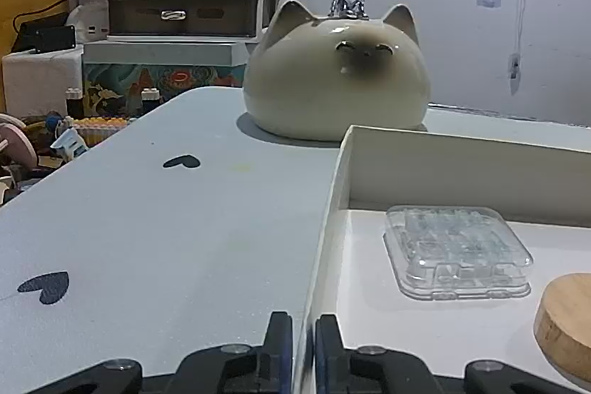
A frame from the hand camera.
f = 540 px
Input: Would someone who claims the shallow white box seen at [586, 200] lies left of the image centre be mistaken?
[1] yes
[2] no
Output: 1
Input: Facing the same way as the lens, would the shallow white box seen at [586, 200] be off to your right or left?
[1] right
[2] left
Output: 1
